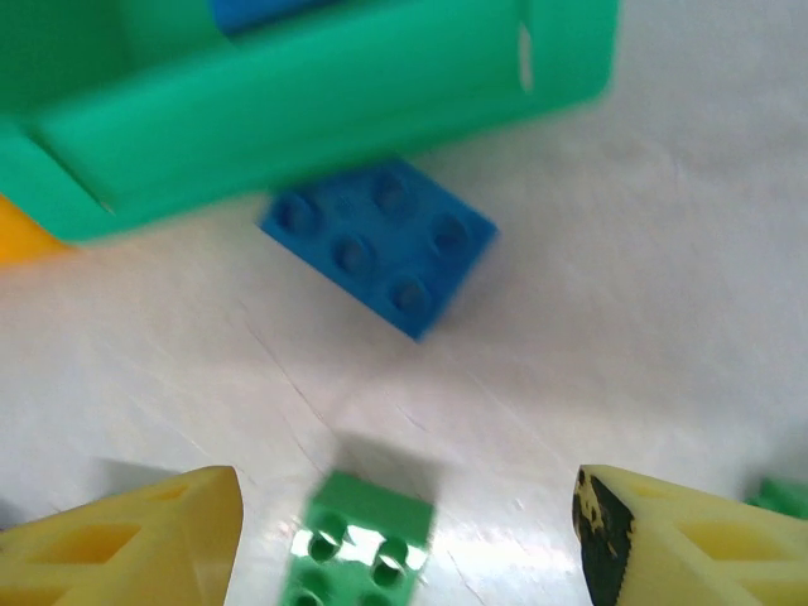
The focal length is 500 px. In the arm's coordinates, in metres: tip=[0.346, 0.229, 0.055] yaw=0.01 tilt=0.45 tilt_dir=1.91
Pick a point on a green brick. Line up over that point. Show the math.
Green brick: pixel (360, 546)
Spot straight below the gripper: (429, 428)
Error right in the image ~ -0.015 m
Error up in the image ~ -0.025 m
Image right, in the arm's axes = (cos(yaw), sin(yaw)) = (cos(0.01), sin(0.01)) = (1.000, 0.010)
Image up, in the arm's axes = (-sin(yaw), cos(yaw)) = (-0.010, 1.000)
Move = error right * image right + error up * image up = -0.015 * (1.000, 0.010) + (-0.025) * (-0.010, 1.000) = (-0.015, -0.025) m
New position = tip + move = (0.346, 0.229) + (-0.015, -0.025) = (0.331, 0.204) m
Length of the move = sqrt((-0.015)**2 + (-0.025)**2) = 0.029 m
Already lined up (within 0.02 m)? 0.029 >= 0.02, so no
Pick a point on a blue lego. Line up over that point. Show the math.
Blue lego: pixel (380, 227)
Spot straight below the gripper: (429, 428)
Error right in the image ~ -0.008 m
Error up in the image ~ 0.051 m
Image right, in the arm's axes = (cos(yaw), sin(yaw)) = (cos(0.01), sin(0.01)) = (1.000, 0.010)
Image up, in the arm's axes = (-sin(yaw), cos(yaw)) = (-0.010, 1.000)
Move = error right * image right + error up * image up = -0.008 * (1.000, 0.010) + 0.051 * (-0.010, 1.000) = (-0.009, 0.051) m
New position = tip + move = (0.346, 0.229) + (-0.009, 0.051) = (0.337, 0.280) m
Length of the move = sqrt((-0.009)**2 + 0.051**2) = 0.052 m
Already lined up (within 0.02 m)? 0.052 >= 0.02, so no
